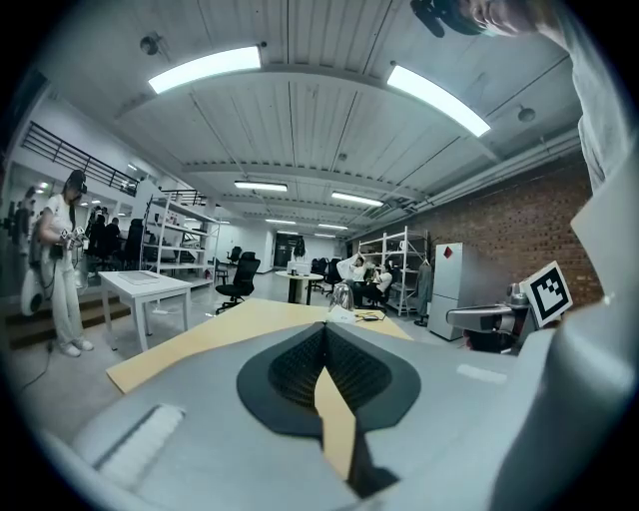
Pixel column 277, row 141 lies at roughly 204 cm from the camera.
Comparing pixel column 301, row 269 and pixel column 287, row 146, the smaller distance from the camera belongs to pixel column 287, row 146.
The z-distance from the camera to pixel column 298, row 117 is 156 cm.
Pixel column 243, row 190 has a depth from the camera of 397 cm.
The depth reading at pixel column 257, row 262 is 265 cm.
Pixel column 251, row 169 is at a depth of 265 cm.
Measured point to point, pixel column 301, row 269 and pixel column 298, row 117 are 250 cm apart.
